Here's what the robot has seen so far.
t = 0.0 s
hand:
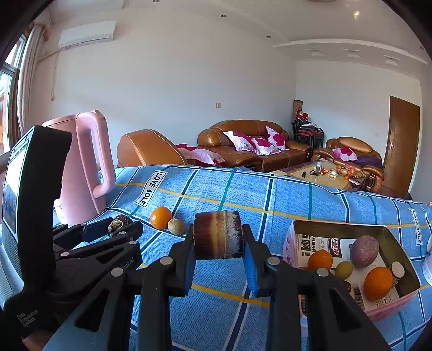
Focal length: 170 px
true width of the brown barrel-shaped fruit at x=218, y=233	1.2 in
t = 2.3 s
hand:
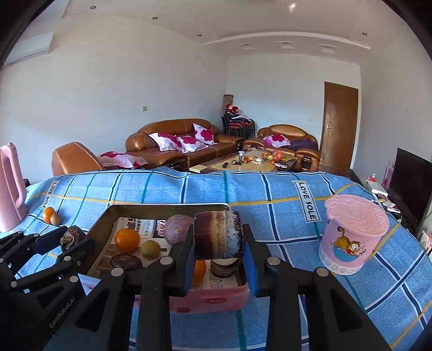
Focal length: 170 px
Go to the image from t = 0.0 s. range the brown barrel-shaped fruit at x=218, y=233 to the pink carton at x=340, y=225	8.5 in
